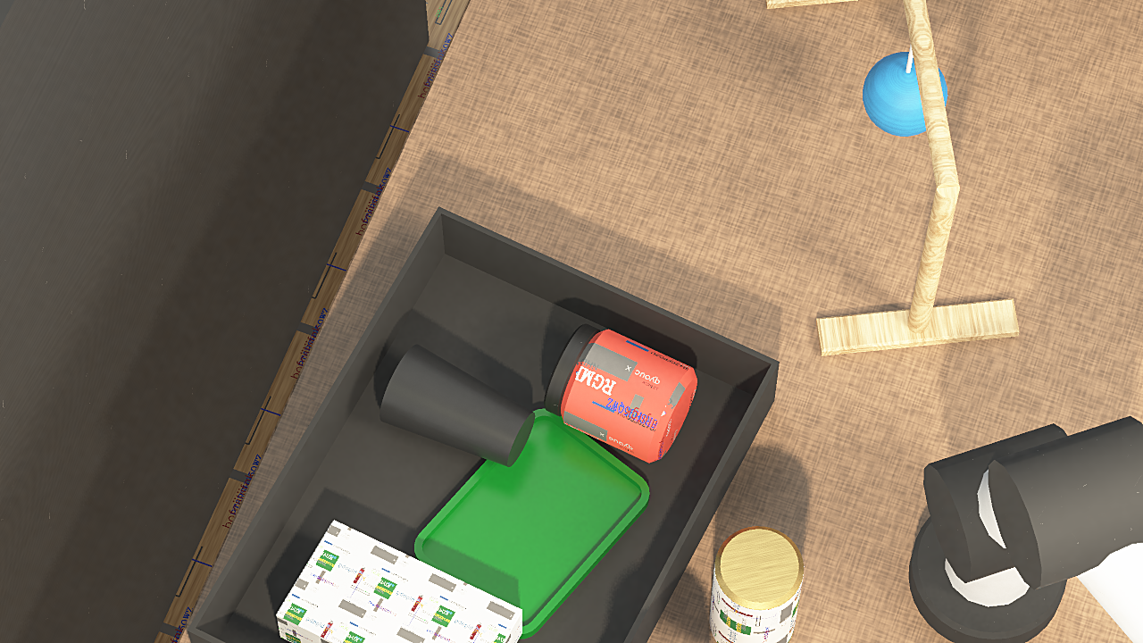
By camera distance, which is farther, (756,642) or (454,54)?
(454,54)

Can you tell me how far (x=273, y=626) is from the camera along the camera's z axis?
2.453m

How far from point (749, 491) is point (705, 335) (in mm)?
130

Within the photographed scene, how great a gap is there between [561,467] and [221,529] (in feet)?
3.117

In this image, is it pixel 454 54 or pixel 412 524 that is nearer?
pixel 412 524

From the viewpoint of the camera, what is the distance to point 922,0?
2.397 meters

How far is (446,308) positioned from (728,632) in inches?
14.54

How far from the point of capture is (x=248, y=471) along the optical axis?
11.168 feet

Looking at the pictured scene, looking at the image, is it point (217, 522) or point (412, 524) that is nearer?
point (412, 524)

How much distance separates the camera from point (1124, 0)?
8.829ft

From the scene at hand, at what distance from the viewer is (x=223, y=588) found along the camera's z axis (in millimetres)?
2402

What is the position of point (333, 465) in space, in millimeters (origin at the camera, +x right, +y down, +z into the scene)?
(-188, 114, 2510)

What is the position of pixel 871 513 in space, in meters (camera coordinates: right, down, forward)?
(0.235, 0.151, 2.493)

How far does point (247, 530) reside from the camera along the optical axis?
94.86 inches

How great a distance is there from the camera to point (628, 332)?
2547 mm

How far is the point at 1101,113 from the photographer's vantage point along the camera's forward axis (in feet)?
8.676

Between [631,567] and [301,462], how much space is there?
0.269 m
